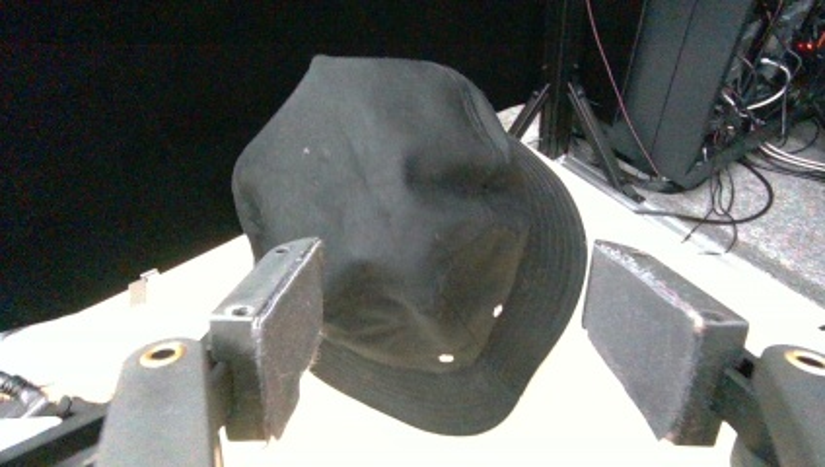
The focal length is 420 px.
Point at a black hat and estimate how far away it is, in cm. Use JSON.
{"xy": [409, 234], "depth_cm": 19.5}
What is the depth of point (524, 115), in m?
1.455
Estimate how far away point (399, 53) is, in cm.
117.4
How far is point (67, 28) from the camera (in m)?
0.810
